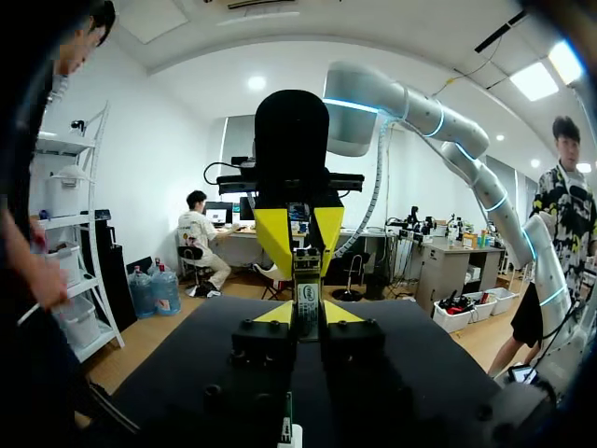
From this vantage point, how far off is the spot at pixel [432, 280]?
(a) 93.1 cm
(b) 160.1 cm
b
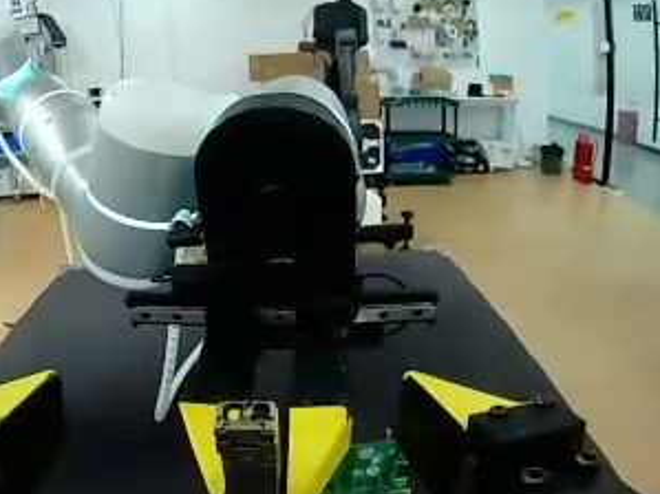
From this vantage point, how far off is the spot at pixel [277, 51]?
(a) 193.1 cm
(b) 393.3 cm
b
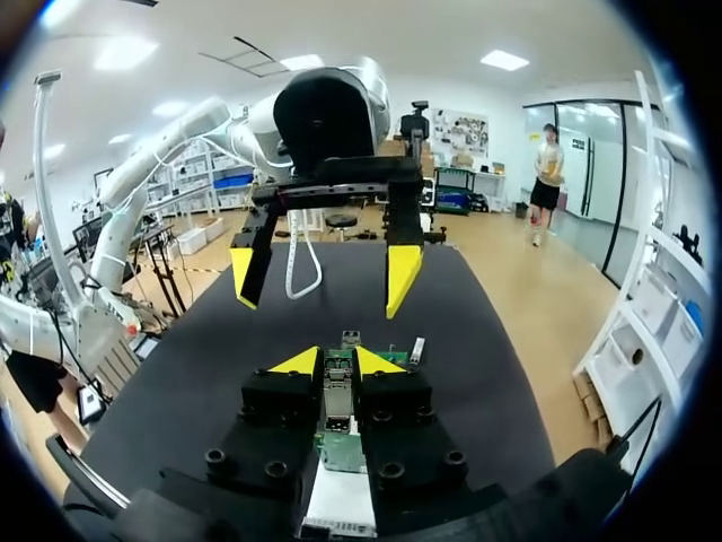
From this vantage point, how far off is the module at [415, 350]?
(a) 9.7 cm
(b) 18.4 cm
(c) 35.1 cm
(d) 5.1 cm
c
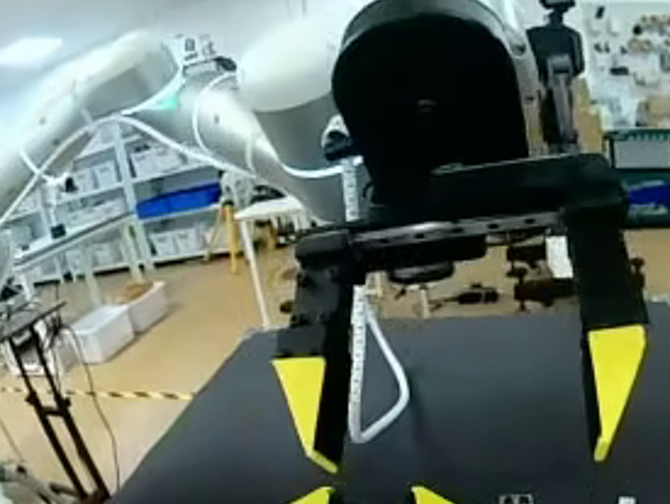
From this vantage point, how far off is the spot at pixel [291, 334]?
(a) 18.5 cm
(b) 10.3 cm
a
